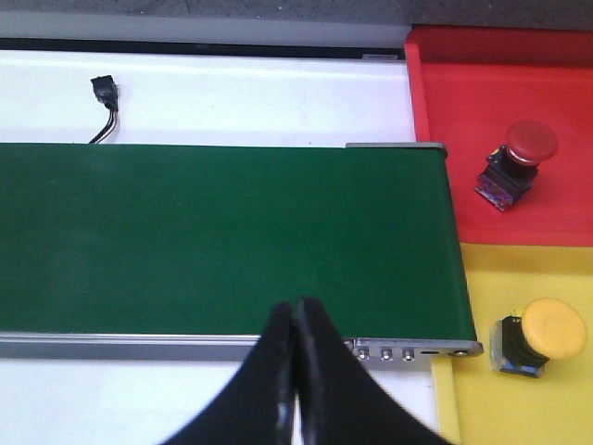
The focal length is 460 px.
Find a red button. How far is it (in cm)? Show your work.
Position in the image: (532, 143)
Opposite edges: (507, 143), (558, 143)
Span in the image = 558 - 507 = 51 px
Actual span ≈ 3.7 cm
Distance = focal length · actual span / span in the image = 460 · 3.7 / 51 = 33.4 cm
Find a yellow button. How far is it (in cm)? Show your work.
Position in the image: (554, 329)
Opposite edges: (523, 328), (585, 328)
Span in the image = 585 - 523 = 62 px
Actual span ≈ 3.6 cm
Distance = focal length · actual span / span in the image = 460 · 3.6 / 62 = 26.7 cm
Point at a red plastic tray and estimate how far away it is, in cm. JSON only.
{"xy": [478, 79], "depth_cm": 48.6}
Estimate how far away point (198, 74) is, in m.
0.492
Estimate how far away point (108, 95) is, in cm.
46.2
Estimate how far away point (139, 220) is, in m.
0.326
